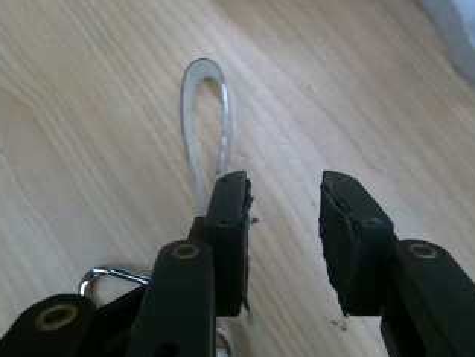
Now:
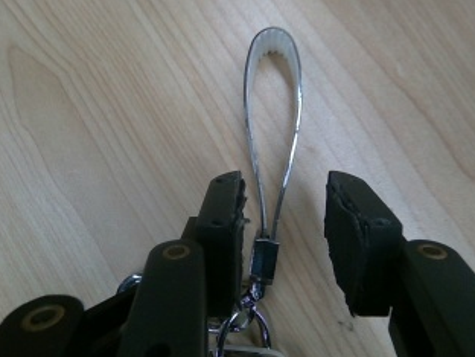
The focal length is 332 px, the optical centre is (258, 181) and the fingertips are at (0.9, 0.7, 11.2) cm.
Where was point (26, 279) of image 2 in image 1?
out of view
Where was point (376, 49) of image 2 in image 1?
[293, 72]
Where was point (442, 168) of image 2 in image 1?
[353, 165]
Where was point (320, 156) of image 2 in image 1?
[251, 161]
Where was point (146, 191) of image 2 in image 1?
[105, 198]
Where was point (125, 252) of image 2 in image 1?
[87, 251]
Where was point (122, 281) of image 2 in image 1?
[83, 276]
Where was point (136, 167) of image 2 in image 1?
[96, 178]
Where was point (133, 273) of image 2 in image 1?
[93, 269]
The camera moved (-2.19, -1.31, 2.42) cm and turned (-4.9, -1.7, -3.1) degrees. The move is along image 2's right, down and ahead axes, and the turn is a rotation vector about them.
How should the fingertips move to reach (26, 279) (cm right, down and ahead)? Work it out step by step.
Same point in image 1: out of view, so can't triangulate
Depth ≈ 12.9 cm
Right of the camera = (x - centre x) × depth / focal length = (26 - 258) × 12.9 / 332 = -9.0 cm
Down from the camera = (y - centre y) × depth / focal length = (279 - 181) × 12.9 / 332 = 3.8 cm
Offset = (right, down, depth) - fingertips = (-9.0, 3.8, 12.9) - (0.9, 0.7, 11.2) = (-9.9, 3.1, 1.7) cm
Is that point where the fingertips would close? no
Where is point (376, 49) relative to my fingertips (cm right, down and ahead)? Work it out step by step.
Same point in image 1: (293, 72)
Lens distortion: small
With the camera's turn undone = (293, 72) rotated by (4.9, 1.7, 3.1) degrees = (311, 41)
Shift in x = 311 - 376 = -65 px
Pixels from centre = 311 - 258 = 53 px
Depth = (focal length × move right - pixels from centre × move ahead) / shift = (332 × (-2.19) - 53 × 2.42) / (-65) = (-727.08 - 128.26) / (-65) = -855.34 / (-65) = 13.2 cm
Right of the camera = (x - centre x) × depth / focal length = (376 - 258) × 13.2 / 332 = 4.7 cm
Down from the camera = (y - centre y) × depth / focal length = (49 - 181) × 13.2 / 332 = -5.2 cm
Offset = (right, down, depth) - fingertips = (4.7, -5.2, 13.2) - (0.9, 0.7, 11.2) = (3.8, -5.9, 2.0) cm
Is that point where the fingertips would close? no
